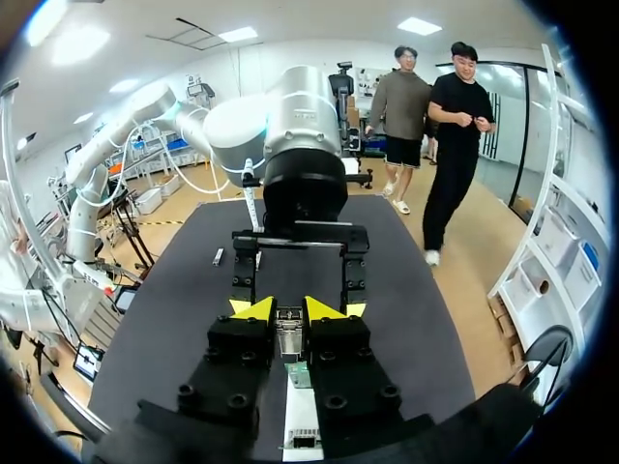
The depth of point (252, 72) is 287.9 cm.
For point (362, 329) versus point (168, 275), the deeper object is point (168, 275).
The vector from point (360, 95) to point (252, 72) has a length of 201.7 cm.
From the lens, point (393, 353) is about 24.4 cm away.
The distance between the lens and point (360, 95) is 310.6 cm.
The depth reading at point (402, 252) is 42.3 cm.
